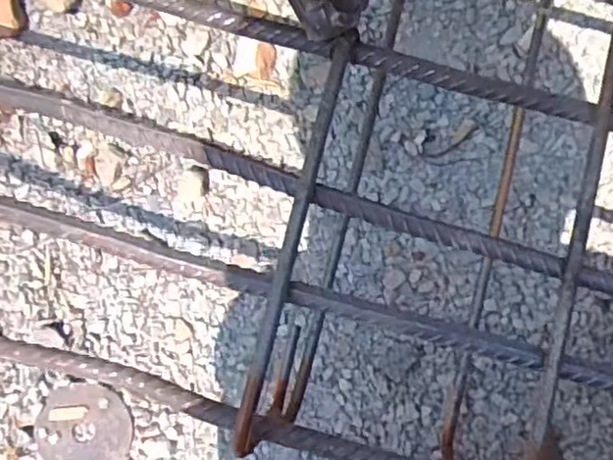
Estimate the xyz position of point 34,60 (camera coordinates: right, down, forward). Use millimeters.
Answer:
(-197, -123, 473)

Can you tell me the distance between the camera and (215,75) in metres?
0.47

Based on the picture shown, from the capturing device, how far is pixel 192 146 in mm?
277

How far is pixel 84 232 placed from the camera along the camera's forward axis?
0.877 feet

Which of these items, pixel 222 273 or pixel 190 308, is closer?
pixel 222 273

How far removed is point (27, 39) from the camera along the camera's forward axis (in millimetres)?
472

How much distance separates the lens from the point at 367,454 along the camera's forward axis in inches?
10.92

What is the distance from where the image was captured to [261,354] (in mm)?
262

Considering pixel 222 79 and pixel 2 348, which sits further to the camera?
pixel 222 79

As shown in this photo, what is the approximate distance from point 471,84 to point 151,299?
0.936 feet

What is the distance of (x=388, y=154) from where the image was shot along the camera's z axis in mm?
473

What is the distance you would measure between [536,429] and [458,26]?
11.73 inches

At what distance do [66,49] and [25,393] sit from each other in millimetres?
248

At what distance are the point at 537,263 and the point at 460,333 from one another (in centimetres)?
4.5

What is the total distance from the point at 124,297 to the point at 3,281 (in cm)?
8.7

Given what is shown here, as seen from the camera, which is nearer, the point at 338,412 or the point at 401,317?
the point at 401,317

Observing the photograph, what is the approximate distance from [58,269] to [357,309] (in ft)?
0.91

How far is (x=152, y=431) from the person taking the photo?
47.0 cm

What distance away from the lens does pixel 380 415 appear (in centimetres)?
47.8

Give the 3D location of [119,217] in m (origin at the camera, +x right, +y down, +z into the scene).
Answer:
(-0.136, -0.009, 0.474)

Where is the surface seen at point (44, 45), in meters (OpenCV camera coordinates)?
(-0.190, -0.134, 0.473)
